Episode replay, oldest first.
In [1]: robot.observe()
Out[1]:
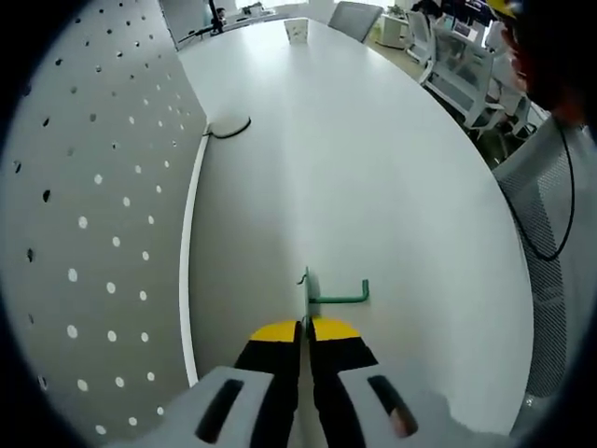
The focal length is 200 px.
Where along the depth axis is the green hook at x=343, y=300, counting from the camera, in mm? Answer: 124 mm
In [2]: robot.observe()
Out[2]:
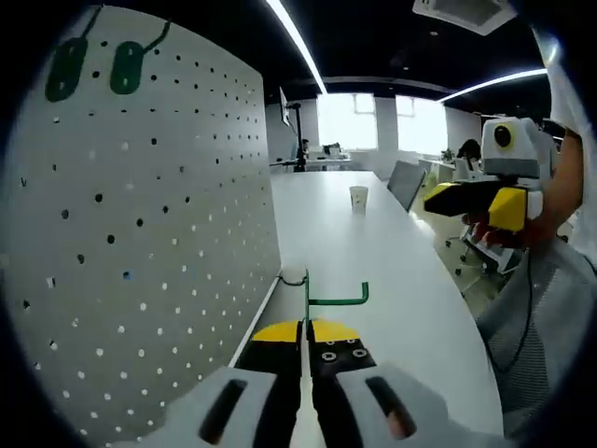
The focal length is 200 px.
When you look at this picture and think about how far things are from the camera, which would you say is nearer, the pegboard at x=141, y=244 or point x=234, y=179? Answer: the pegboard at x=141, y=244
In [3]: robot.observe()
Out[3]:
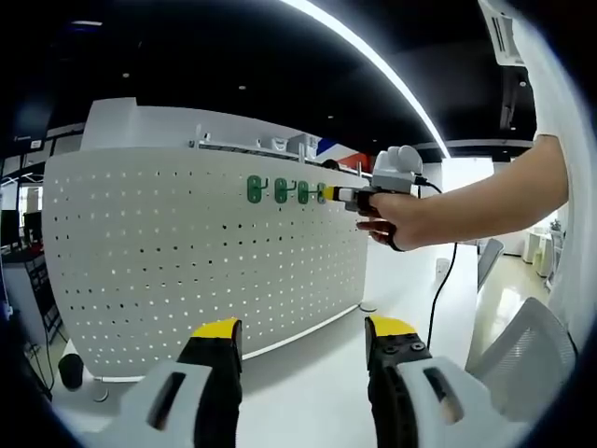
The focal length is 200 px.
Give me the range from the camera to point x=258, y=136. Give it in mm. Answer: 2864 mm
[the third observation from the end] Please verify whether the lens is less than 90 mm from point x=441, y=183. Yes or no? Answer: no
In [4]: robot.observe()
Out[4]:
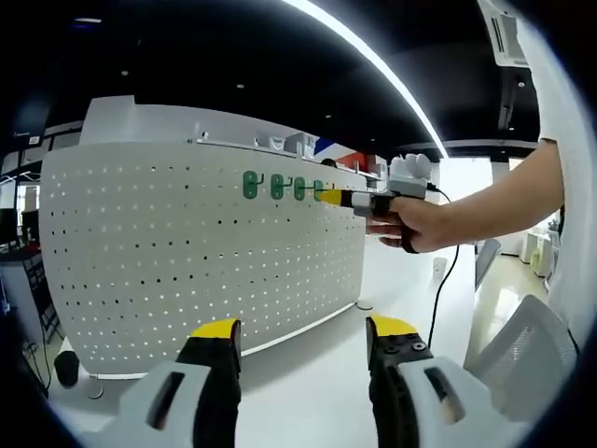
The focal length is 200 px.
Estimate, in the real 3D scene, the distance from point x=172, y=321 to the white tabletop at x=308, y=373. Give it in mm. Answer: 241 mm
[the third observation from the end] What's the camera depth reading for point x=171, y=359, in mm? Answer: 109 mm
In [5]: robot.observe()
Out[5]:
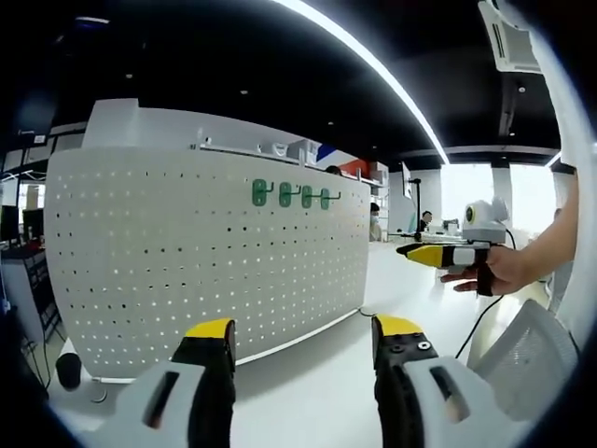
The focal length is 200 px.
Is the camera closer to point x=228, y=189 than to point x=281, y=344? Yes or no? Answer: yes
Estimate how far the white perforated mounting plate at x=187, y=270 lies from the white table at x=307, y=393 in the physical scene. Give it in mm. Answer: 270 mm
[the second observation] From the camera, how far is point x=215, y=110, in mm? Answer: 163 mm
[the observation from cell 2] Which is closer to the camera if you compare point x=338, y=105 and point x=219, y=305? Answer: point x=219, y=305
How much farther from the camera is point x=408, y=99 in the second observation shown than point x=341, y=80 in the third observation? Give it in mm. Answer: 2135 mm
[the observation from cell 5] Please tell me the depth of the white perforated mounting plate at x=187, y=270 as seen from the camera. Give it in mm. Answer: 244 mm
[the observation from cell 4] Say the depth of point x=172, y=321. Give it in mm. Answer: 229 mm
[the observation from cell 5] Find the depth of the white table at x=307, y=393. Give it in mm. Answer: 235 mm
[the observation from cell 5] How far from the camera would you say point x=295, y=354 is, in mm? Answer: 346 mm
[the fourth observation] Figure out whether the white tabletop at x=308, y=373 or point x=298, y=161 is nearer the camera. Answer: the white tabletop at x=308, y=373
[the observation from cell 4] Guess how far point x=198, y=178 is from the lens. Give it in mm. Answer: 247 mm
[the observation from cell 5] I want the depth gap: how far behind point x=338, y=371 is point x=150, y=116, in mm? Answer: 1491 mm
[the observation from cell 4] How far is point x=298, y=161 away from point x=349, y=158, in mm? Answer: 4512 mm
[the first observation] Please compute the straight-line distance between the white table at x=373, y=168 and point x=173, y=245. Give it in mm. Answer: 183 mm
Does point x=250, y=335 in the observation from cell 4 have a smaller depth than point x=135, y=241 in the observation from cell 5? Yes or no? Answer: no
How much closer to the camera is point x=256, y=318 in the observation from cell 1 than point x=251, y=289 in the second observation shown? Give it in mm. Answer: 140 mm
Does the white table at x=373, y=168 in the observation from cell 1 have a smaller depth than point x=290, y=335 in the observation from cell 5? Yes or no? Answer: yes
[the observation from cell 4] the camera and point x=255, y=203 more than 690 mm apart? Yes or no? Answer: no
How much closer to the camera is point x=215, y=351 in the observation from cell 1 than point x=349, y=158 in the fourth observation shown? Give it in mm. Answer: 4331 mm
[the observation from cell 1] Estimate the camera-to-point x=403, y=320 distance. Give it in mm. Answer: 114 mm
